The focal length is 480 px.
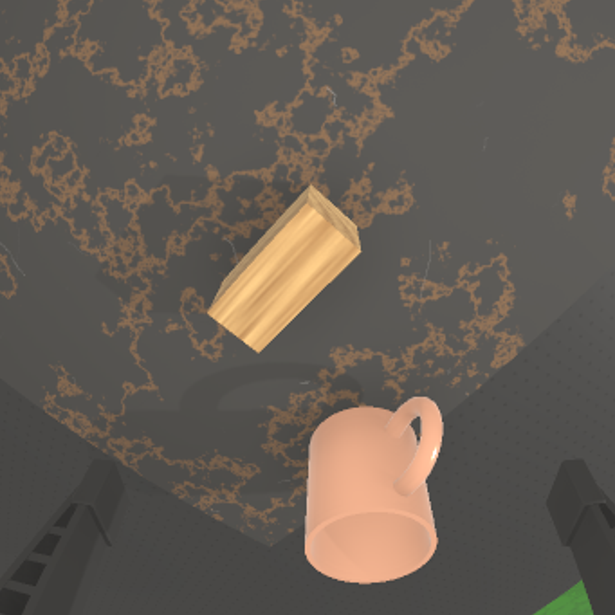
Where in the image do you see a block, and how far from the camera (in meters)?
(285, 269), 0.194 meters

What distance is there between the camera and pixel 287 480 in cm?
29.8

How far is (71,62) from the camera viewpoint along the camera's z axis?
191 mm

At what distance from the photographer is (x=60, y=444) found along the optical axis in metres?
0.297

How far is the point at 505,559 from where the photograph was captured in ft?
1.107

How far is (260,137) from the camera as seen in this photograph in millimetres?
207

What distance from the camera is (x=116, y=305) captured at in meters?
0.247

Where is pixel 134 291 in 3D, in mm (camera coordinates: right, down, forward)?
(-92, -9, 243)

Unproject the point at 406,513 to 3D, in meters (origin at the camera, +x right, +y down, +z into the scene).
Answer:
(0.045, 0.094, 0.201)

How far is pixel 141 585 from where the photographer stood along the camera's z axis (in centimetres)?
37.4

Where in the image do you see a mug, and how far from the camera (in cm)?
(372,482), 21.5 cm

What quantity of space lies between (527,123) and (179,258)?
0.181 meters

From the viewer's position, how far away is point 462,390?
261mm
